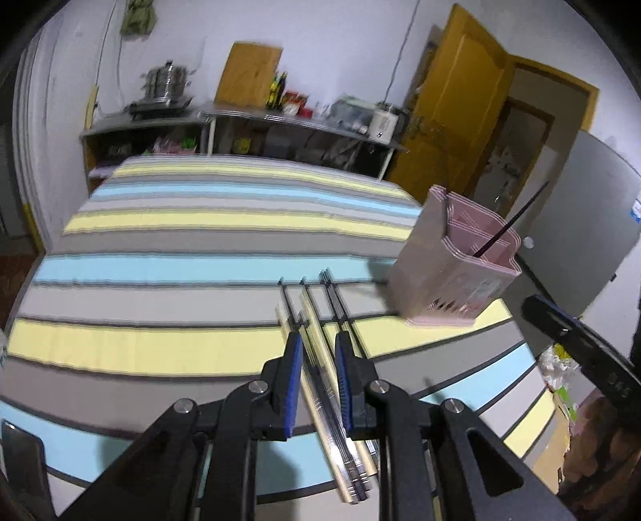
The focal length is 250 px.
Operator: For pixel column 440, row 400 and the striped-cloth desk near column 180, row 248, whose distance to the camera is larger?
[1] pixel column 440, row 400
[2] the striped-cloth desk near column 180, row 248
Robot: [2] the striped-cloth desk near column 180, row 248
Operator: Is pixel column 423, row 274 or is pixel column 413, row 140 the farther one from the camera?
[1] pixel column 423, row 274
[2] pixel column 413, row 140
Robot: [2] pixel column 413, row 140
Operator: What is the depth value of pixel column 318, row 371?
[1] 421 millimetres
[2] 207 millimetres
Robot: [2] 207 millimetres
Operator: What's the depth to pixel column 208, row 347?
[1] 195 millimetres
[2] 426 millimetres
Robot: [1] 195 millimetres
